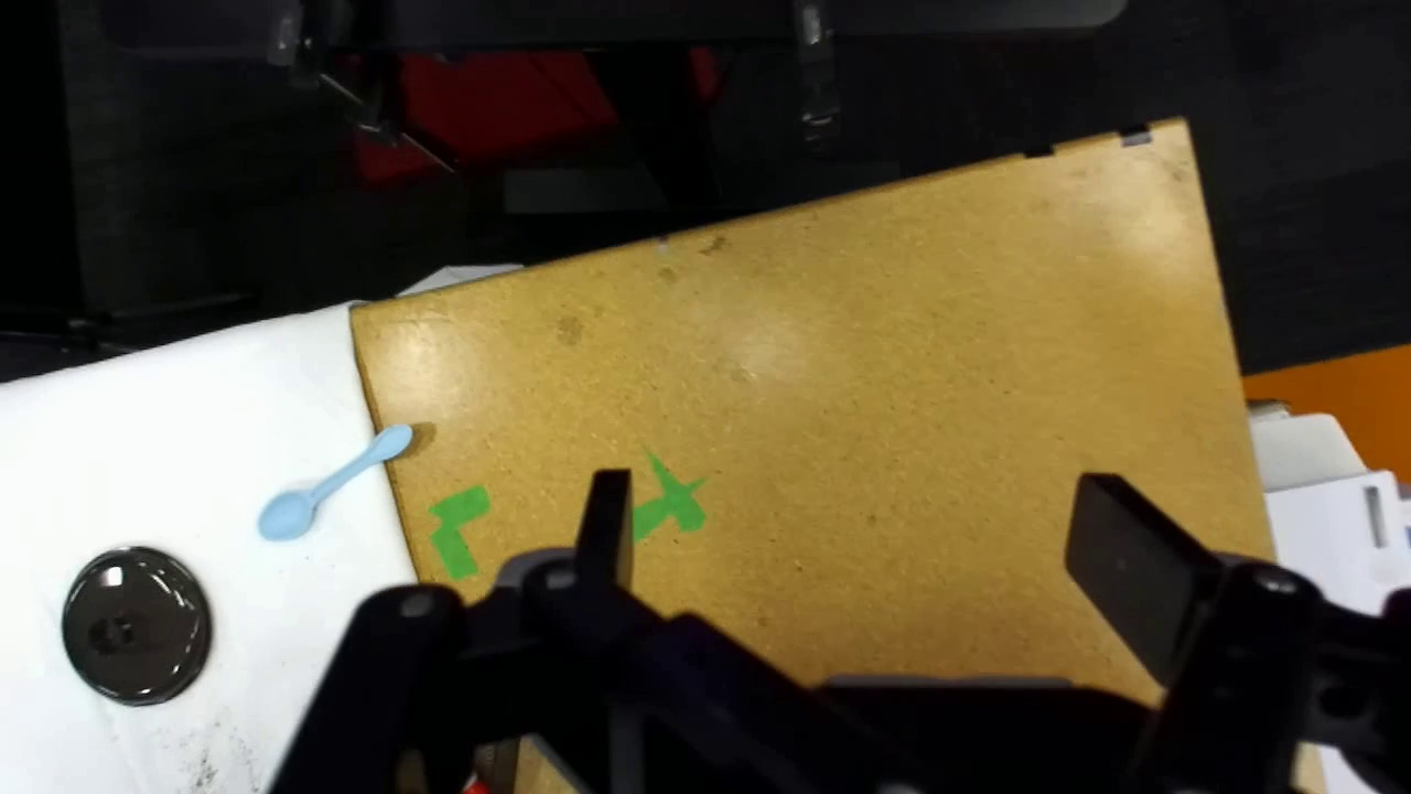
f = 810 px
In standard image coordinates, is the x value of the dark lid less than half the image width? Yes
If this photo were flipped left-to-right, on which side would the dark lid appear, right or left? Right
